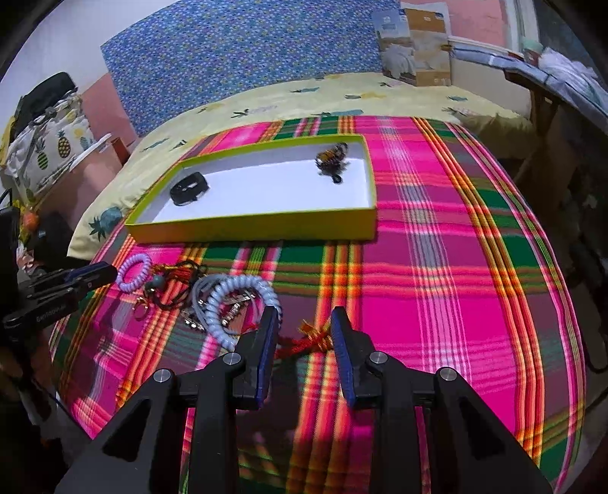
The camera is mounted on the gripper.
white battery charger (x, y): no white battery charger visible
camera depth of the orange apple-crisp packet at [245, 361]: orange apple-crisp packet not found
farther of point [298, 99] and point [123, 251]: point [298, 99]
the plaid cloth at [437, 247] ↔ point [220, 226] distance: 186 mm
